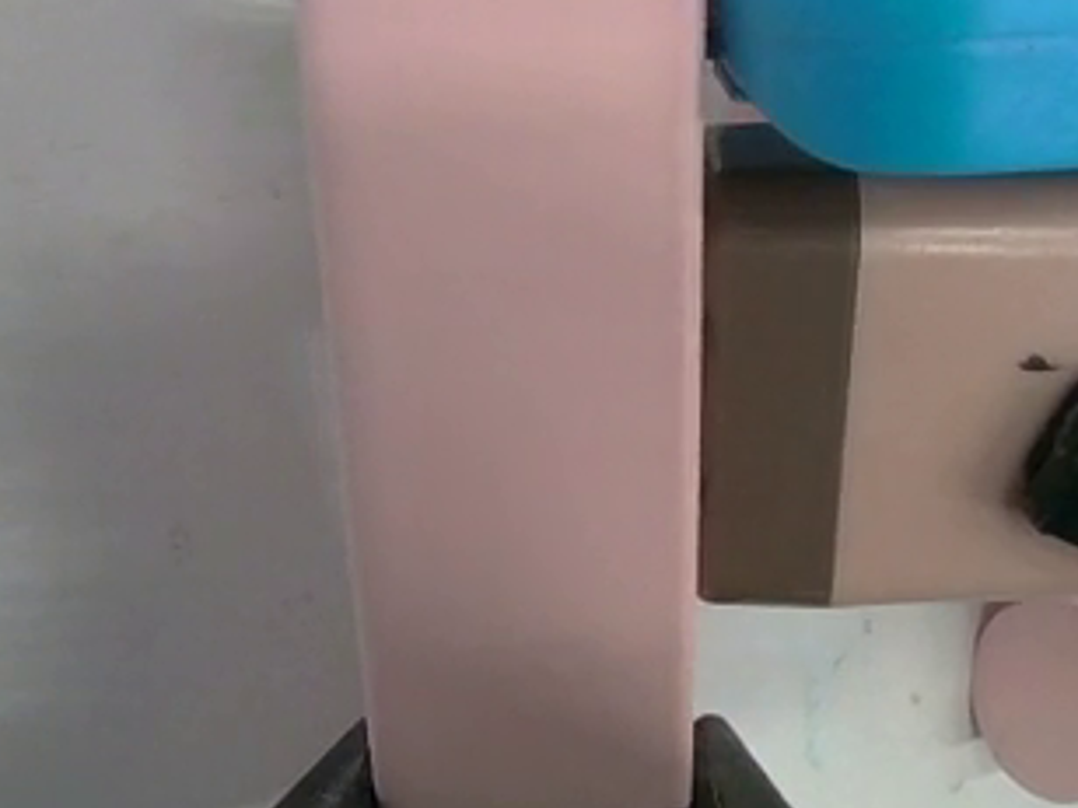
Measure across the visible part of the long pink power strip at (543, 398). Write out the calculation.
Physical size ≈ 2.5 cm
Edges: (344, 398), (694, 398)
Size in the image = 694 − 344 = 350 px
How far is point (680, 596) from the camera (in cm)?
10.5
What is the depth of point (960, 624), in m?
0.248
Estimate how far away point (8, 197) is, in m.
0.147
